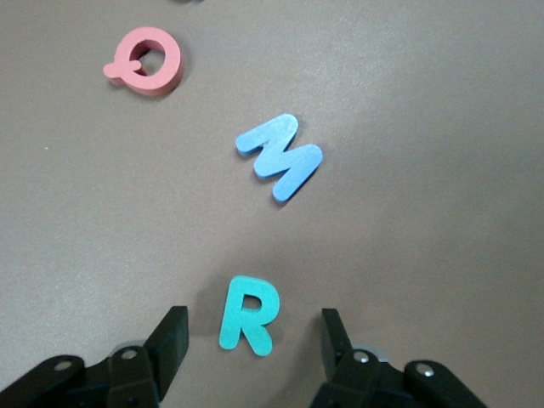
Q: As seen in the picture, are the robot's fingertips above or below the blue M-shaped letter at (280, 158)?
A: Below
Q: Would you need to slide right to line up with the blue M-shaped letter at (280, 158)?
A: Yes
